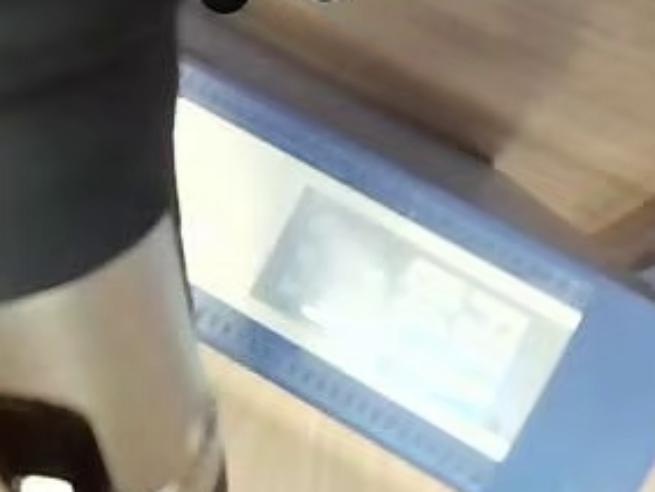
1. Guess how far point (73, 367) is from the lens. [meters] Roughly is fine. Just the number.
0.07
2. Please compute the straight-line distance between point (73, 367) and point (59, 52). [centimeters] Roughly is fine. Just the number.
4
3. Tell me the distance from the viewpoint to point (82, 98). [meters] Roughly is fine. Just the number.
0.05
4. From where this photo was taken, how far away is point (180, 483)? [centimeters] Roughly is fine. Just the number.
10
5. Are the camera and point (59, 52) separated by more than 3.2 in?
No.
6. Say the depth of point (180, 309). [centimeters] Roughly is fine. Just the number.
8
